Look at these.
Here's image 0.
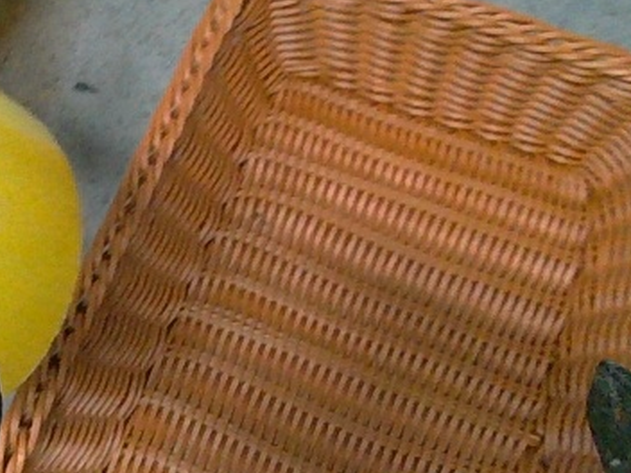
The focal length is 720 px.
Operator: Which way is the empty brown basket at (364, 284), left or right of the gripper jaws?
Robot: Going by the photo, right.
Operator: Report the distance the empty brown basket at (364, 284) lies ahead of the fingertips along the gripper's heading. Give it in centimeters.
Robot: About 20.1 cm, forward only.
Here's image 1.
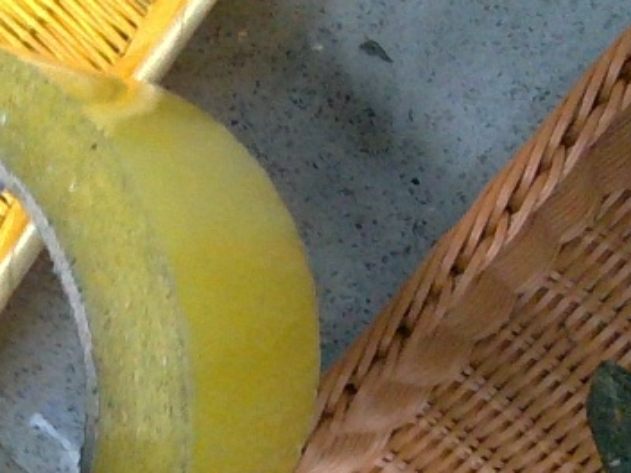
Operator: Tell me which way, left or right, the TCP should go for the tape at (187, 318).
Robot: Confirmed: left.
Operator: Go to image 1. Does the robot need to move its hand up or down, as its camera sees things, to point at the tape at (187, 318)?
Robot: It has to go up to point at the tape at (187, 318).
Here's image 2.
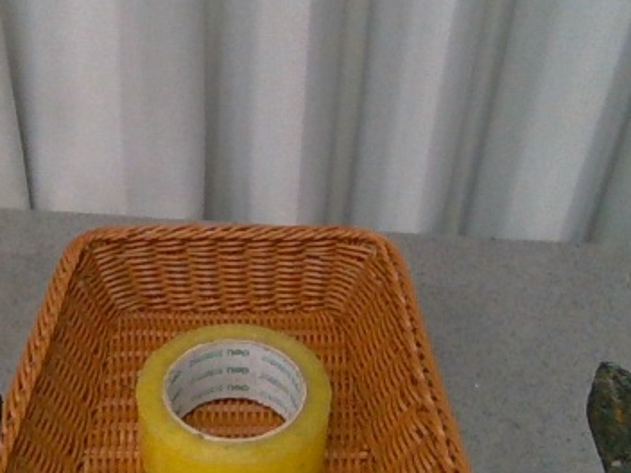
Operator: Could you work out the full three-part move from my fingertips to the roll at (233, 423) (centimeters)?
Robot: 0.1 cm left, 26.9 cm down and 25.1 cm forward to reach the roll at (233, 423).
